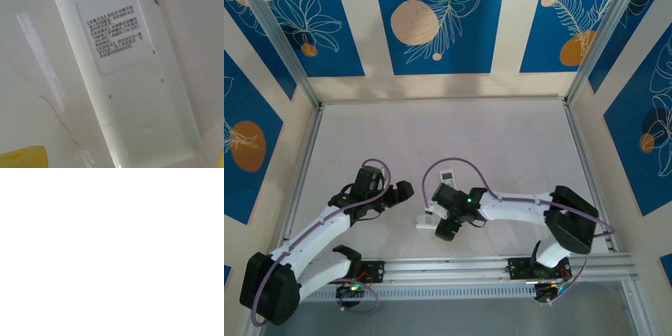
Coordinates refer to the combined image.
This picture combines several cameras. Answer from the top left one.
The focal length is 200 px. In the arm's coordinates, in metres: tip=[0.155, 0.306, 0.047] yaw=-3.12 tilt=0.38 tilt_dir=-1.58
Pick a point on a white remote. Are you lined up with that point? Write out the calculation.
White remote: at (121, 74)
Where the gripper would land: (132, 141)
Gap right in the picture ≈ -0.007 m
Gap up in the picture ≈ 0.038 m
Picture right, in the arm's axes = (cos(yaw), sin(yaw)) = (cos(-3.12), sin(-3.12)) = (-1.000, -0.022)
Picture up, in the arm's axes = (-sin(yaw), cos(yaw)) = (0.022, -1.000)
Move = gap right * picture right + gap up * picture up = -0.007 * (-1.000, -0.022) + 0.038 * (0.022, -1.000) = (0.008, -0.038) m
New position = tip + move = (0.155, 0.306) + (0.008, -0.038) = (0.163, 0.268) m
Length of the move = sqrt(0.008^2 + (-0.038)^2) = 0.039 m
Lined up (within 0.02 m)? 0.039 >= 0.02, so no
